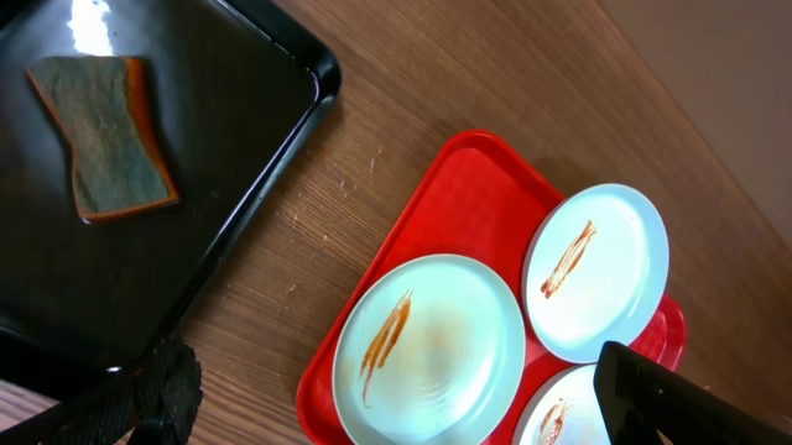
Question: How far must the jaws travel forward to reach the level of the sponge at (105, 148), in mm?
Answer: 157 millimeters

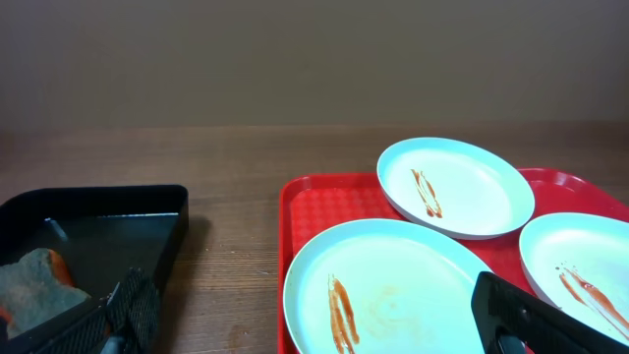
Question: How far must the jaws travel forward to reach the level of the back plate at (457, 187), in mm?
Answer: 292 millimeters

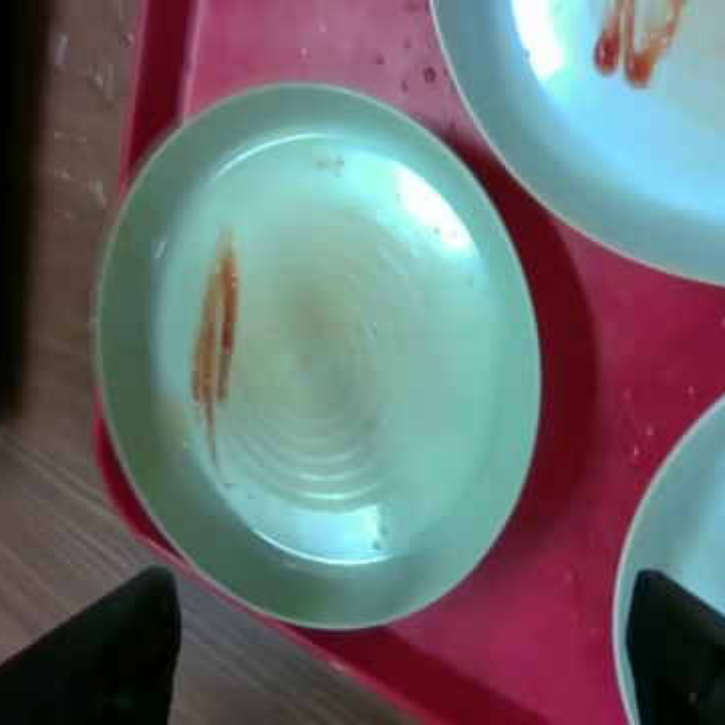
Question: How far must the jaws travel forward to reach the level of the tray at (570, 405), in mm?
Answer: 103 millimeters

